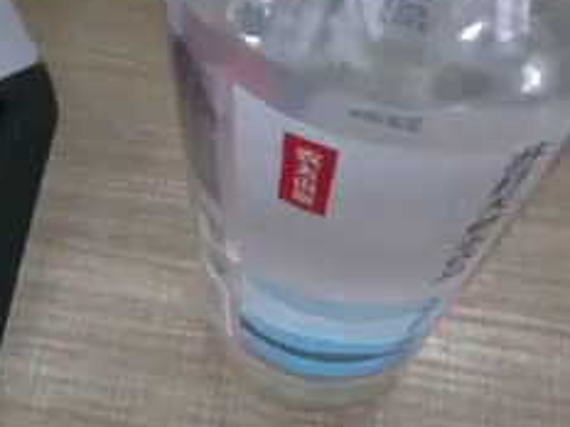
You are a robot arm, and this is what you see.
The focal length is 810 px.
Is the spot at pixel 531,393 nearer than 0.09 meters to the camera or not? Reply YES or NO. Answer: NO.
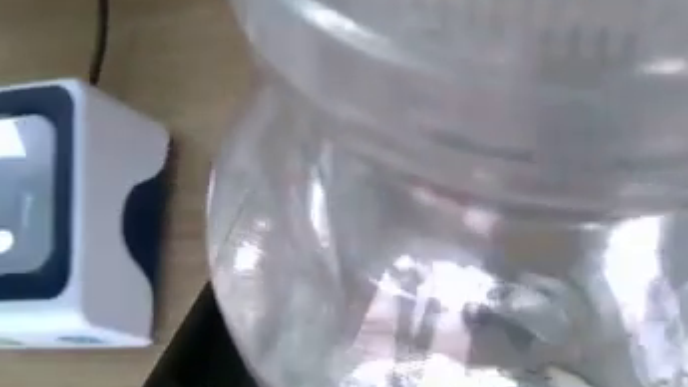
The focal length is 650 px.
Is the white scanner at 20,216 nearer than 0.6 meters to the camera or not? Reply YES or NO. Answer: YES.
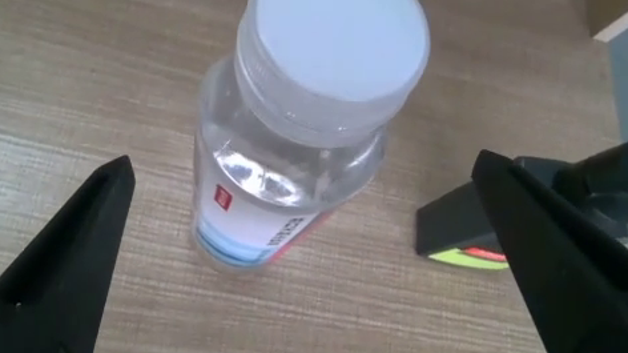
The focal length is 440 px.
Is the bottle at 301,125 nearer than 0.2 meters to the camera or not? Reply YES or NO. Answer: YES.
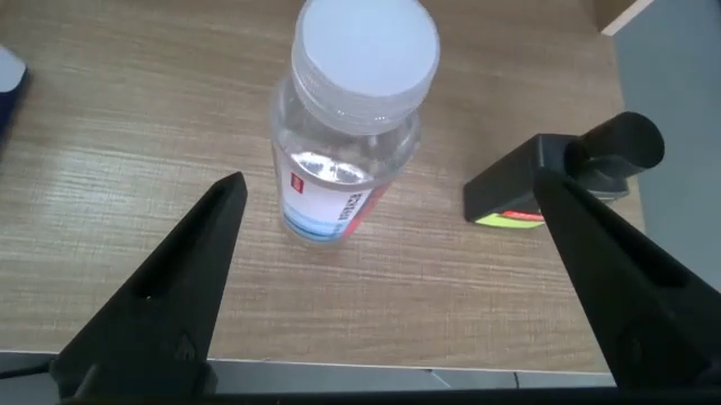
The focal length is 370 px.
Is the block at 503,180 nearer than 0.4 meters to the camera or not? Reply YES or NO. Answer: YES.
